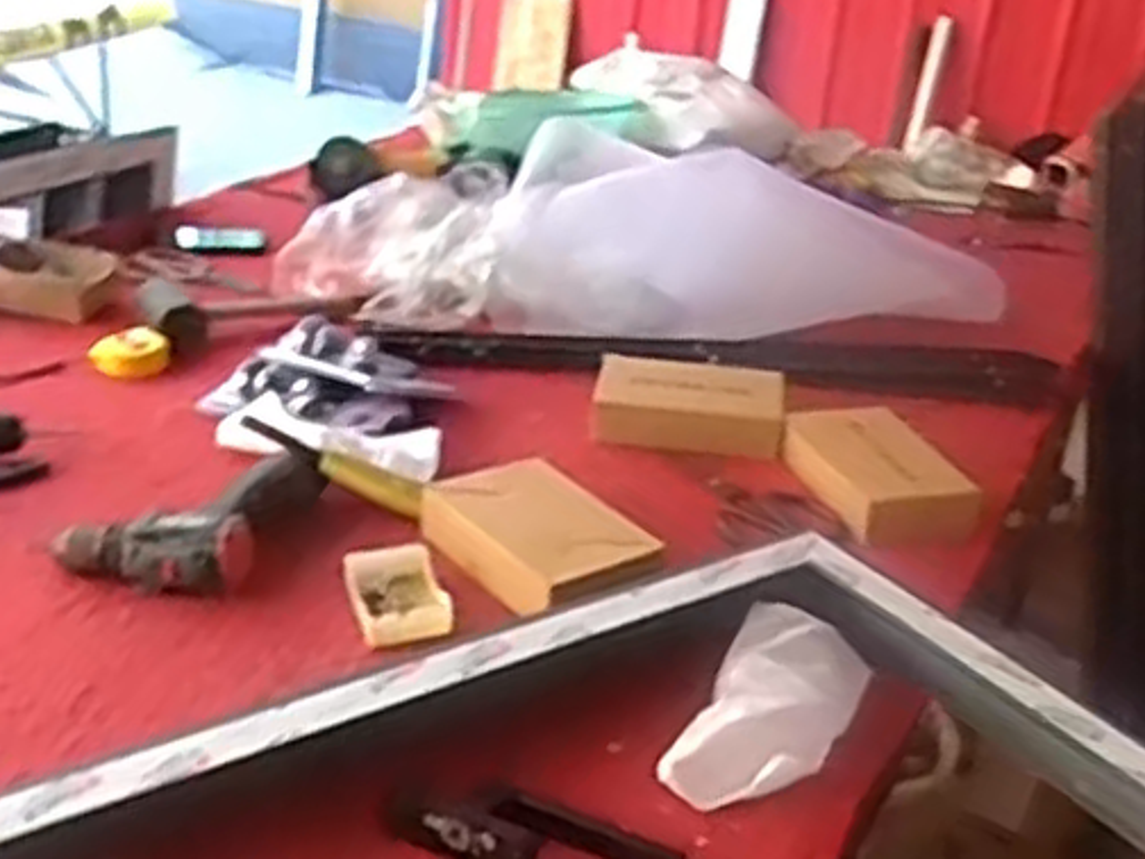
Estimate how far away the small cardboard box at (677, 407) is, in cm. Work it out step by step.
Edges: (591, 398), (784, 417)
True span ≈ 20.1 cm
Apparent span = sqrt((784 - 591)^2 + (417 - 398)^2) = 194 px
Focal length ≈ 1350 px
Distance from the camera = focal length * true span / apparent span = 1350 * 20.1 / 194 = 139.9 cm
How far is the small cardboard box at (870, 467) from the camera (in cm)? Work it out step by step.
Edges: (801, 411), (952, 542)
True span ≈ 18.7 cm
Apparent span = sqrt((952 - 801)^2 + (542 - 411)^2) = 200 px
Distance from the camera = focal length * true span / apparent span = 1350 * 18.7 / 200 = 126.2 cm
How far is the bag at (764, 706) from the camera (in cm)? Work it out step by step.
Edges: (818, 617), (701, 812)
True span ≈ 15.6 cm
Apparent span = sqrt((818 - 701)^2 + (812 - 617)^2) = 227 px
Distance from the camera = focal length * true span / apparent span = 1350 * 15.6 / 227 = 92.8 cm
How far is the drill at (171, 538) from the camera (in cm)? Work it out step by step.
Edges: (67, 572), (327, 479)
True span ≈ 22.7 cm
Apparent span = sqrt((327 - 67)^2 + (572 - 479)^2) = 276 px
Distance from the camera = focal length * true span / apparent span = 1350 * 22.7 / 276 = 111.0 cm
